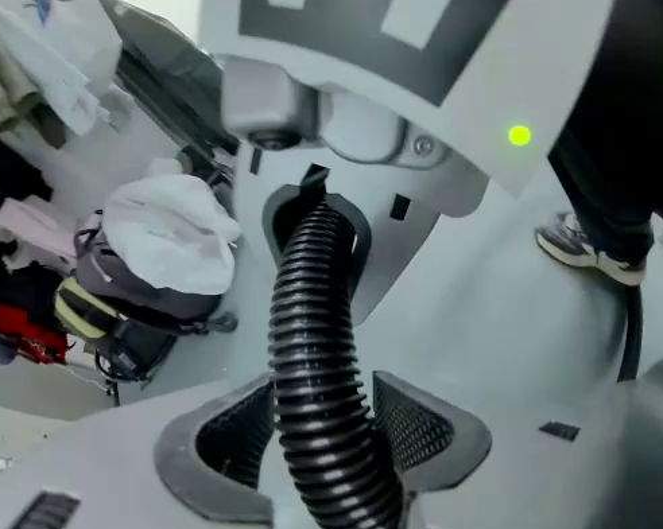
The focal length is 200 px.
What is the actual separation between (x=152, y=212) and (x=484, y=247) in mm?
836

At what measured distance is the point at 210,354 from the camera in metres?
0.513

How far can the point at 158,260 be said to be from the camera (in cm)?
33.7

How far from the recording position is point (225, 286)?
0.502 meters

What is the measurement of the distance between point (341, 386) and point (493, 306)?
1.374ft

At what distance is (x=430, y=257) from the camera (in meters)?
0.427

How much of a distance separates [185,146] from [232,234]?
1.700 feet

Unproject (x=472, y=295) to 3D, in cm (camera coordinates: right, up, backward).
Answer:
(28.1, -5.9, -36.1)

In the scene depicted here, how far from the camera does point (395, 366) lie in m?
0.353

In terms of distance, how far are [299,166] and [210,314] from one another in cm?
63.7

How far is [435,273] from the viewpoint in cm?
40.7

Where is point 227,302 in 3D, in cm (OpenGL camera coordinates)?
(-32.4, -11.5, -58.2)

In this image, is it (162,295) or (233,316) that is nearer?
(162,295)

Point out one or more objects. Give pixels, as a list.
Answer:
- hose (317, 338)
- backpack (120, 299)

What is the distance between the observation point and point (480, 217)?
0.422 meters

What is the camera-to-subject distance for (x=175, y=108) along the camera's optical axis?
515mm

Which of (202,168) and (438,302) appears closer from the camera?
(438,302)

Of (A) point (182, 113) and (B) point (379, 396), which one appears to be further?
(A) point (182, 113)
